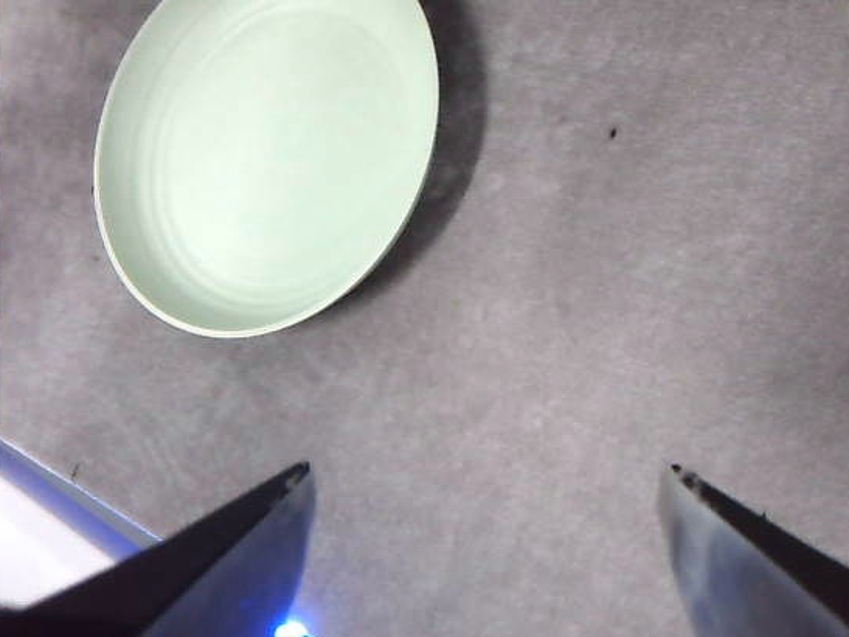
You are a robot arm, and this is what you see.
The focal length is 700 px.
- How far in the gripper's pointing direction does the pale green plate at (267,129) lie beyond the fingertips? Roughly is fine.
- Still 0.26 metres.
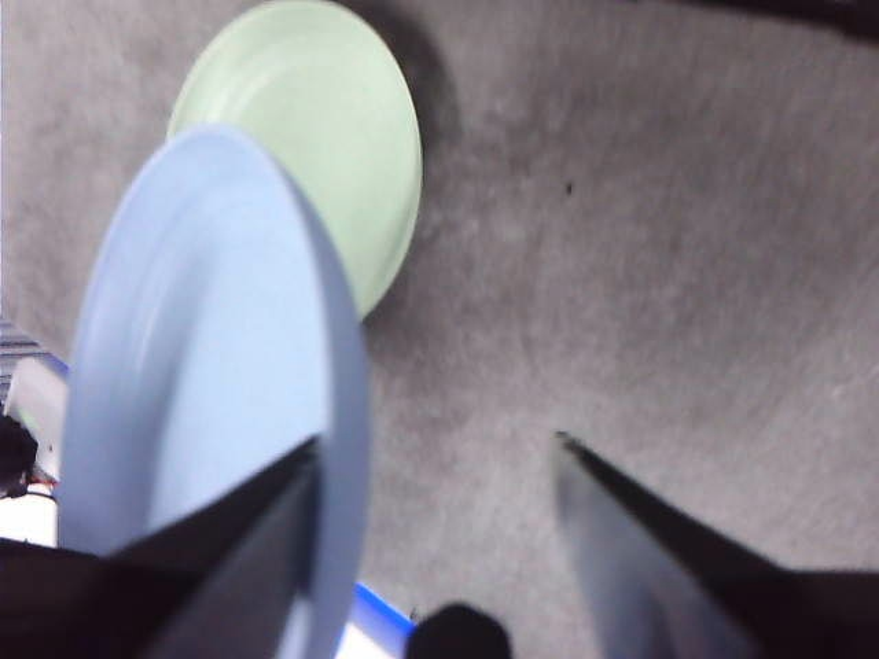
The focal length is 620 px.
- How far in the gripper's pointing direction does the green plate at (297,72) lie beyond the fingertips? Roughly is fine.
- Still 0.29 metres.
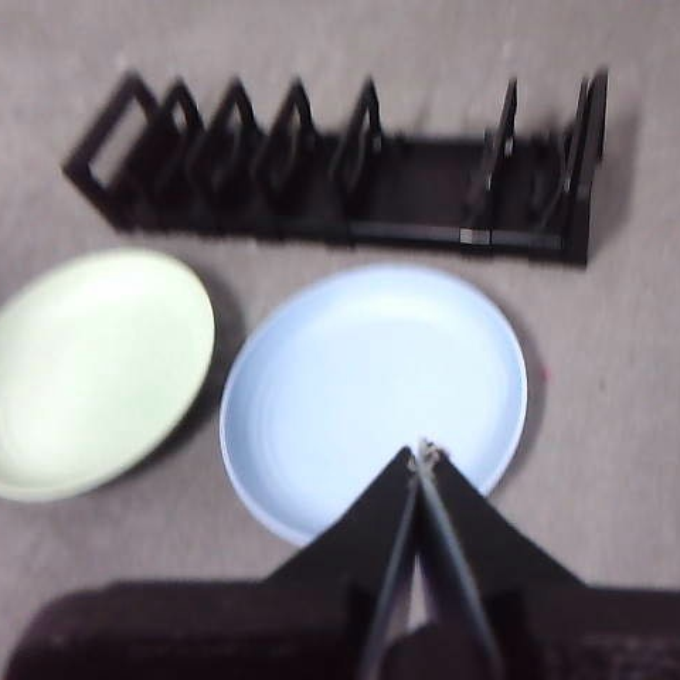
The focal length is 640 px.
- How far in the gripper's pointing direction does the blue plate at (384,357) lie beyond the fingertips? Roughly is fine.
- Still 0.29 metres.
